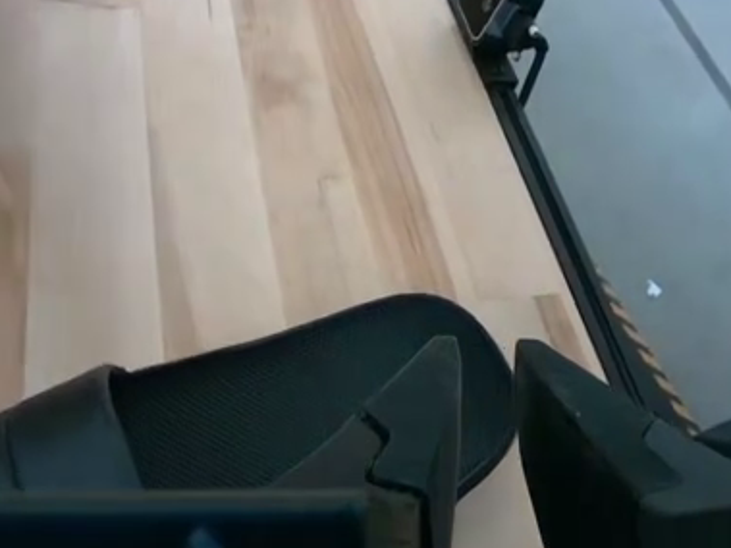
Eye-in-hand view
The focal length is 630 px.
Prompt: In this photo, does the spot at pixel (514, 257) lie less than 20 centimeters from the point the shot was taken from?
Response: No.

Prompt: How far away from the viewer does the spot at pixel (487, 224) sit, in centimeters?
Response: 31.1 centimeters.

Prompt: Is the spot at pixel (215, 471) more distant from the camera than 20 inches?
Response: No.

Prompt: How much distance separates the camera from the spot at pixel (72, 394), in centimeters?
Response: 18.6 centimeters.

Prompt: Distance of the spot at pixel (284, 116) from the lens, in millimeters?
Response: 312 millimeters.

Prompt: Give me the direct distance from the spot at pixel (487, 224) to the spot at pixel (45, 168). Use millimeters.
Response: 196 millimeters.

